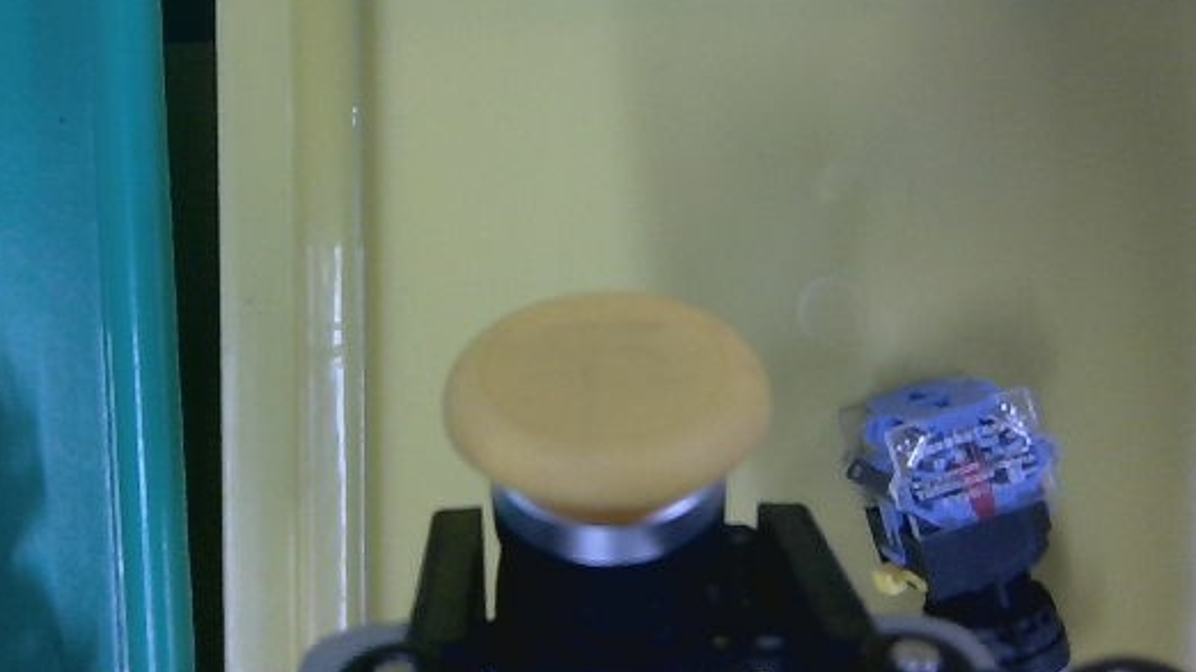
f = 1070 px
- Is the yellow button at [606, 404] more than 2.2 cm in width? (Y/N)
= Y.
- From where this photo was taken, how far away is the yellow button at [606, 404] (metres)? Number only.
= 0.14
